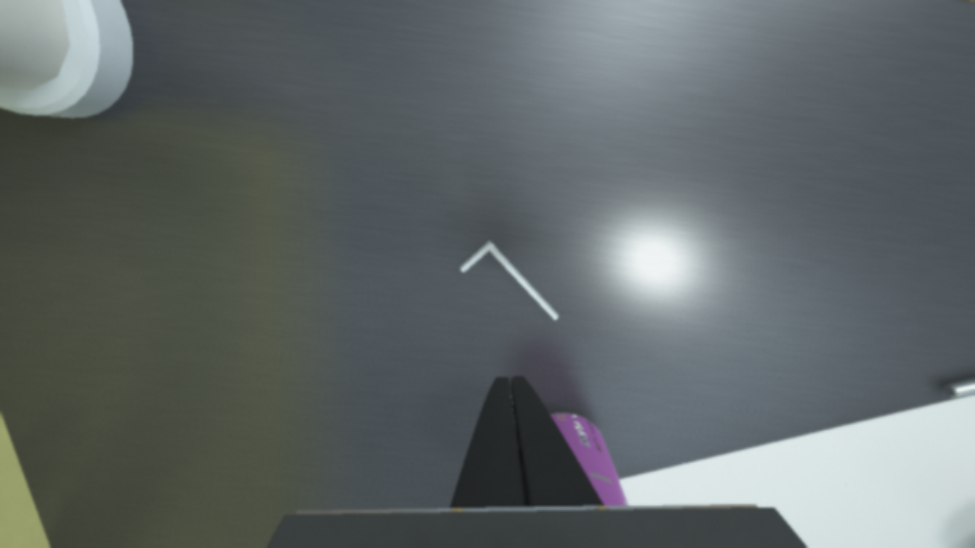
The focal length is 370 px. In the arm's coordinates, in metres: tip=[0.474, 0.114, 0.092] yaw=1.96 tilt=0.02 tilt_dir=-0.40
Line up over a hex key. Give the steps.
Hex key: pixel (512, 271)
Spot straight below the gripper: (502, 299)
Offset right in the picture ≈ 0.006 m
Offset up in the picture ≈ 0.020 m
Picture right, in the arm's axes = (cos(yaw), sin(yaw)) = (cos(1.96), sin(1.96)) = (-0.379, 0.925)
Picture up, in the arm's axes = (-sin(yaw), cos(yaw)) = (-0.925, -0.379)
Move = offset right * picture right + offset up * picture up = 0.006 * (-0.379, 0.925) + 0.020 * (-0.925, -0.379) = (-0.021, -0.002) m
New position = tip + move = (0.474, 0.114) + (-0.021, -0.002) = (0.453, 0.112) m
Distance to move = sqrt((-0.021)^2 + (-0.002)^2) = 0.021 m
Already lined up (within 0.02 m)? 0.021 >= 0.02, so no
